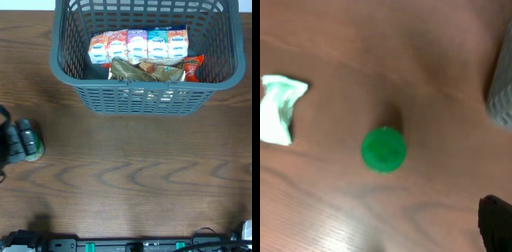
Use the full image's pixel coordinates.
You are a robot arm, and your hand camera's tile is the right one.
[INFO] the green-capped jar @ (384, 148) lateral side: right
[INFO] gripper advance to level with the green-capped jar @ (384, 148): 0.204 m
